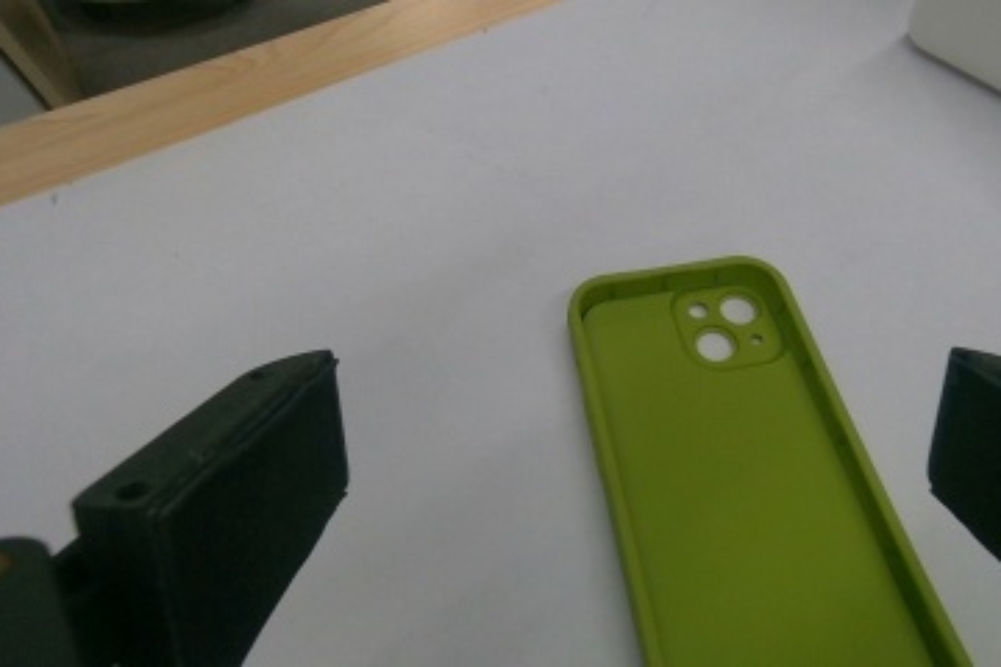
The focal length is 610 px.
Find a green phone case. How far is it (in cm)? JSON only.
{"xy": [774, 576], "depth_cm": 16.4}
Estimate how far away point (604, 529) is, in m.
0.17
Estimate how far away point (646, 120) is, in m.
0.28
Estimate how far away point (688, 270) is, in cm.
21.2
